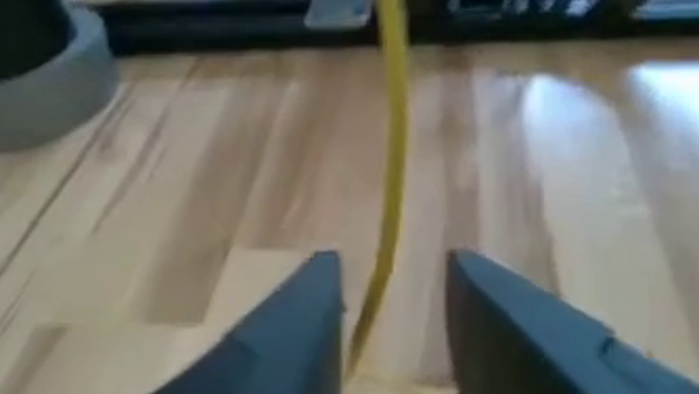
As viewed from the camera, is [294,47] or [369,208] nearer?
[369,208]

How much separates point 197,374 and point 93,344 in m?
0.298

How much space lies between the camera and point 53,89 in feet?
1.576

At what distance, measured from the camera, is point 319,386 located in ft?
0.250

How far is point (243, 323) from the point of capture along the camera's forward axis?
0.256ft

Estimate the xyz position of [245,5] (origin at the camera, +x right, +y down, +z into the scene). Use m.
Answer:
(-0.097, -0.177, 0.617)

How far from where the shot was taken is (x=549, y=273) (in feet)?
1.135

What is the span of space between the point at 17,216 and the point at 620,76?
424mm

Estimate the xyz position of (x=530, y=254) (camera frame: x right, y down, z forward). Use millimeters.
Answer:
(93, 29, 358)

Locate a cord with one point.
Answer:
(361, 321)

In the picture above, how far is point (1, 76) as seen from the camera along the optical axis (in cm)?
46.3

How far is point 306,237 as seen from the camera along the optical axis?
38.5 cm

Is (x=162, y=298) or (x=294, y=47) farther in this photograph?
(x=294, y=47)

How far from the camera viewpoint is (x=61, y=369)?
0.325 m

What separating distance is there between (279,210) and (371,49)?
0.690 feet

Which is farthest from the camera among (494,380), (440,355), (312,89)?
(312,89)

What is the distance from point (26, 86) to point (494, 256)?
34.3 cm

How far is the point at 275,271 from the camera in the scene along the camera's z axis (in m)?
0.366
